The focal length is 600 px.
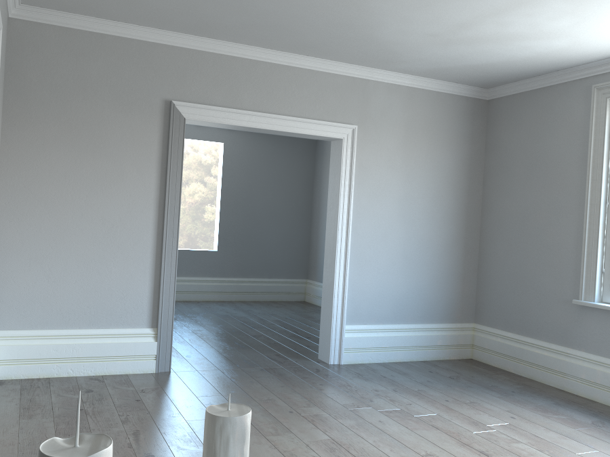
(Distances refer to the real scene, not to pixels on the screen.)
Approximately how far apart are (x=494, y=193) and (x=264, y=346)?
2773 mm

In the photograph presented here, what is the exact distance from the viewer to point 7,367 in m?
4.36

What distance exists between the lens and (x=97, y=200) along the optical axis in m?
4.63

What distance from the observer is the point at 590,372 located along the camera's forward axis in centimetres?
490

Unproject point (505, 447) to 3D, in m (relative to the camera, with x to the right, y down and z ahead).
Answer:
(1.20, 1.32, 3.65)

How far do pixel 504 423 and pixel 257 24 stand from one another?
11.0 ft

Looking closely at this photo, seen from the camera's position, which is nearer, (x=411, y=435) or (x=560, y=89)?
(x=411, y=435)

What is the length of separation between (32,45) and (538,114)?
4343 millimetres

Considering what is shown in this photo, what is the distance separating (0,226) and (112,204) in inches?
31.9

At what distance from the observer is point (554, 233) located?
17.6 ft

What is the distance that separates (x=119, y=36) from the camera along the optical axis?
4656mm

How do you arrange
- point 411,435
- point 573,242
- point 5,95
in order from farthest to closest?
point 573,242
point 5,95
point 411,435

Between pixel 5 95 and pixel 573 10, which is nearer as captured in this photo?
pixel 573 10

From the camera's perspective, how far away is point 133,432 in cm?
348

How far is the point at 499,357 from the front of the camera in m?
5.83

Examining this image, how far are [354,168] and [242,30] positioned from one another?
162cm

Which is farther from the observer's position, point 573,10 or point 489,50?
point 489,50

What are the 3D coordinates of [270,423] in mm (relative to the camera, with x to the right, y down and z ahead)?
(-217, 1233, 3803)

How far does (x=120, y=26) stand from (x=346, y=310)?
10.1 ft

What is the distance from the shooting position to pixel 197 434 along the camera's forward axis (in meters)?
3.53

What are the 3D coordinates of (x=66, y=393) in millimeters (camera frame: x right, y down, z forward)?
(-1653, 1143, 4140)

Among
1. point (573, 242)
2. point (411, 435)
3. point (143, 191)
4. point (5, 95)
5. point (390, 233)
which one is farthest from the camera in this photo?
point (390, 233)

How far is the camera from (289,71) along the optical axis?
527cm
